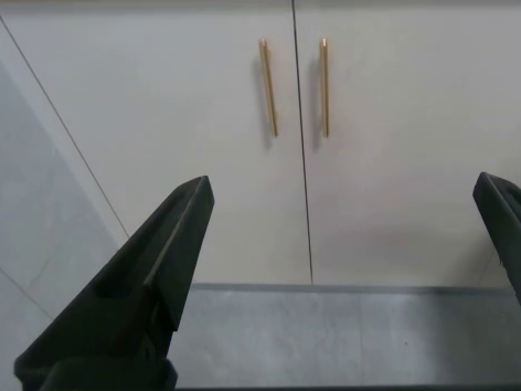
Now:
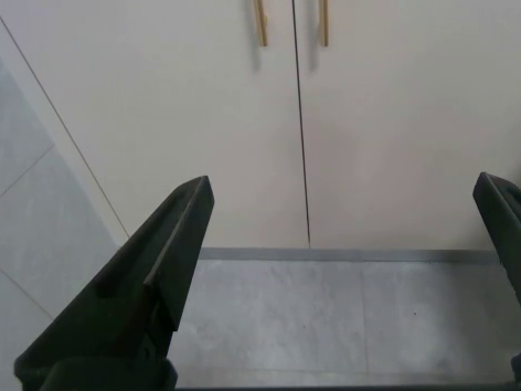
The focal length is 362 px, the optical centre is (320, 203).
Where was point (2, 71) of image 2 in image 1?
[52, 149]
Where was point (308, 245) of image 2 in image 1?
[311, 282]
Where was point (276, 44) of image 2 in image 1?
[285, 132]
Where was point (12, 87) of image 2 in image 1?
[59, 161]
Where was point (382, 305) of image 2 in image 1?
[377, 335]
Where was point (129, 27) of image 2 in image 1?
[161, 116]
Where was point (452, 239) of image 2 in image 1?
[439, 277]
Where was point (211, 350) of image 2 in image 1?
[224, 377]
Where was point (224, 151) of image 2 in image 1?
[238, 208]
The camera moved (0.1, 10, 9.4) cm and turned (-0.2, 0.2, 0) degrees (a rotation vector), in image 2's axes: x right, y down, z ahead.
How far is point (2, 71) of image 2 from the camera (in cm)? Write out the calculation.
Match in image 1: (52, 149)
Lens distortion: too large to triangulate
Depth by eye ≈ 52.4 cm
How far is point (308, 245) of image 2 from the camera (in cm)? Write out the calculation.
Match in image 1: (311, 282)
Lens distortion: small
With the camera's turn undone = (311, 282) rotated by (0.2, -0.2, 0) degrees = (310, 281)
Parallax in y = 281 − 245 = 36 px
Pixels from centre = 281 − 203 = 78 px
Depth = (focal length × move down − pixels from centre × move ahead) ÷ parallax = (362 × 10 − 78 × 9.4) ÷ 36 = (3620 − 733.2) ÷ 36 = 2886.8 ÷ 36 = 80.2 cm
